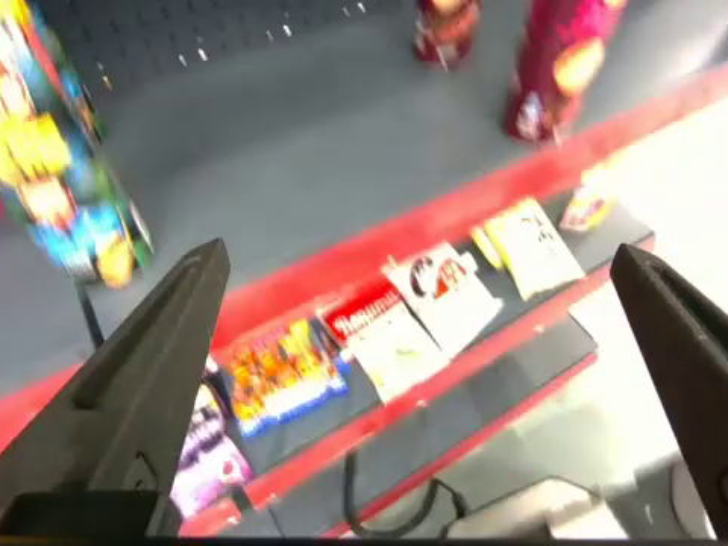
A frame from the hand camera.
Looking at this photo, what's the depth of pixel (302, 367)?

731 mm.

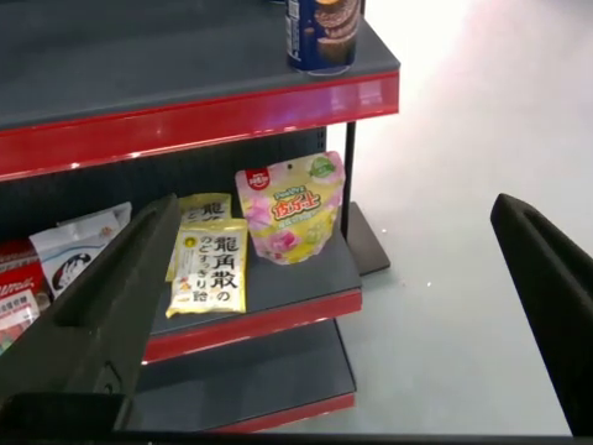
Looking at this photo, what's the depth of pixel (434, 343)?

1263 mm.

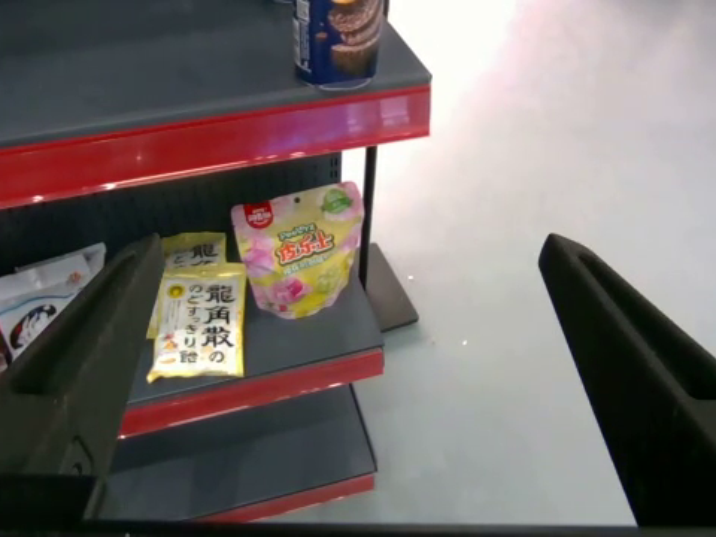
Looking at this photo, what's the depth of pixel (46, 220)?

746 mm.

